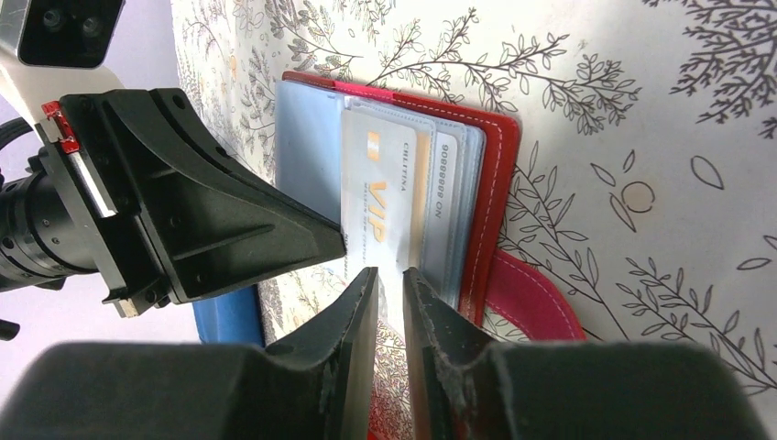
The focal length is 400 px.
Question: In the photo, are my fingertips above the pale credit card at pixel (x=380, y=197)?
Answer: No

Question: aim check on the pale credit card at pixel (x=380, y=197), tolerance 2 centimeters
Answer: Yes

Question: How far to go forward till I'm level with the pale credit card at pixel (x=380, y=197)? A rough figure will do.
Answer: 3 centimeters

